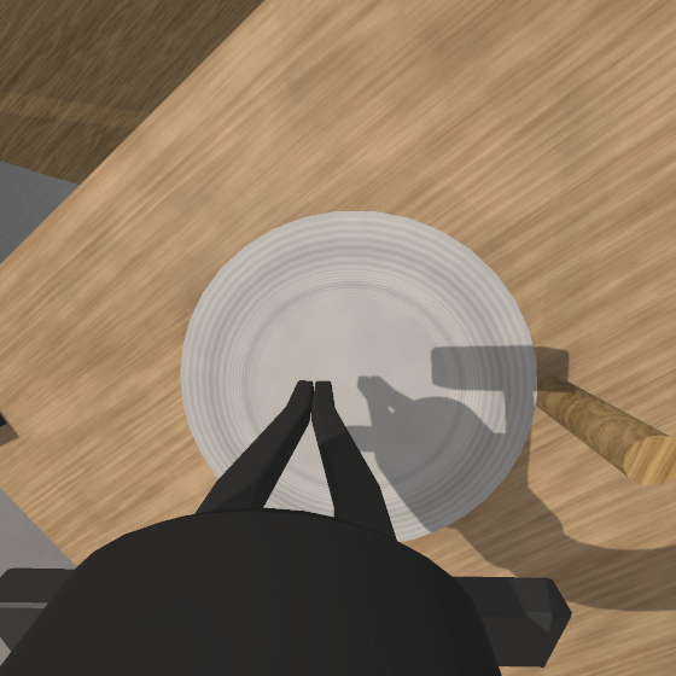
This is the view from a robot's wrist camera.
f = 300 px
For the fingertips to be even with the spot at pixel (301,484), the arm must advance 4.6 cm.
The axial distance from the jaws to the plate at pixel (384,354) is 6.2 cm.
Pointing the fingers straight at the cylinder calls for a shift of 13.1 cm right and 2.0 cm down.
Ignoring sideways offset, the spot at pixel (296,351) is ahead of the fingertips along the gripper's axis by 6.6 cm.
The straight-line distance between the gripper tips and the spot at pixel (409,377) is 8.5 cm.
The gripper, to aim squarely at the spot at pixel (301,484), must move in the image down.
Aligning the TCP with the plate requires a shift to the right.
